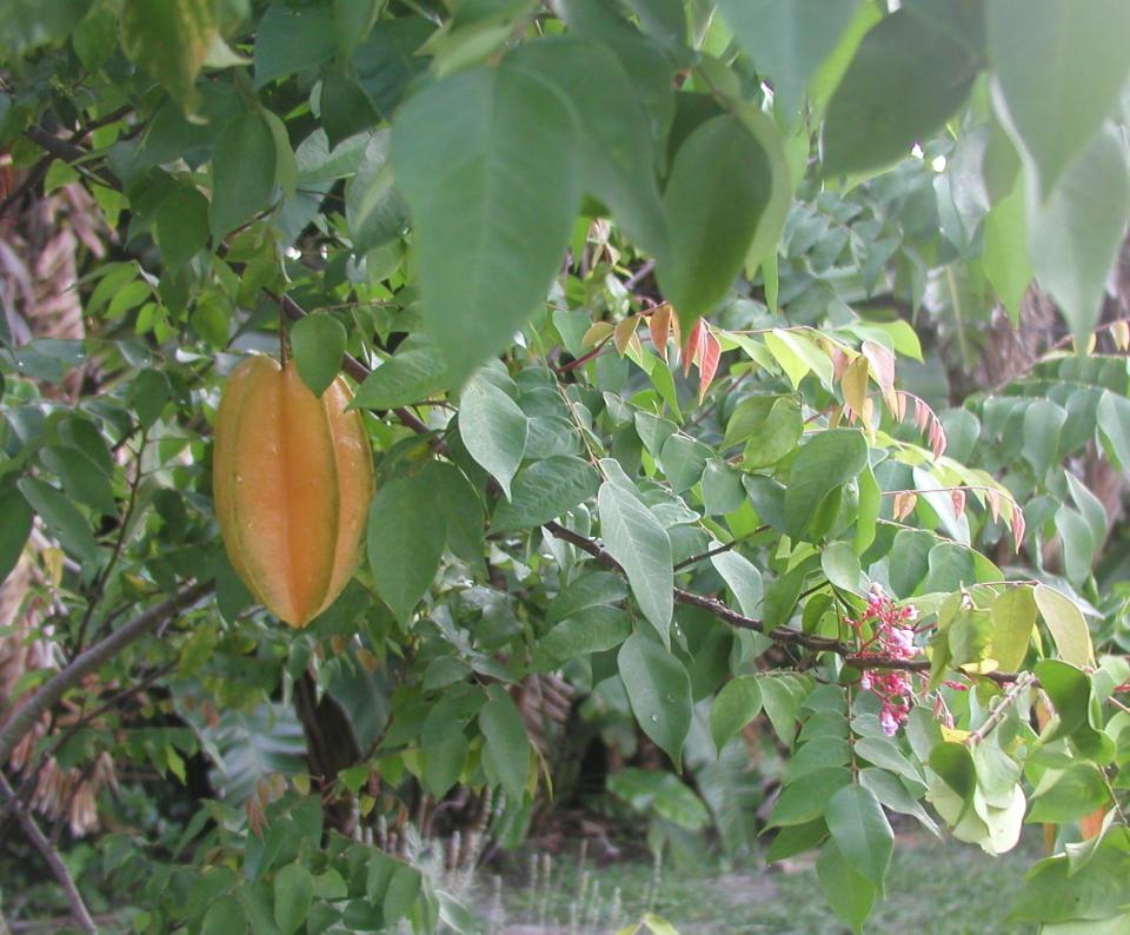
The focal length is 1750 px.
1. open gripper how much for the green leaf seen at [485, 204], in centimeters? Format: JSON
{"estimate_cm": 4.2}
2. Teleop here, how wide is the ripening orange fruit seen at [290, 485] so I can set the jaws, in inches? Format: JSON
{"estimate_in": 2.6}
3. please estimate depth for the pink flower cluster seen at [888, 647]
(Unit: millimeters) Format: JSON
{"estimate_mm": 704}
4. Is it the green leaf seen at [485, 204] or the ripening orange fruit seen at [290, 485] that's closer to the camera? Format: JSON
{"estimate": "green leaf"}
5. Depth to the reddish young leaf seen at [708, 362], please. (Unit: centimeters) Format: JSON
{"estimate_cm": 77.0}
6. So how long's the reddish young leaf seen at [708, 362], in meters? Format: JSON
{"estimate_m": 0.034}
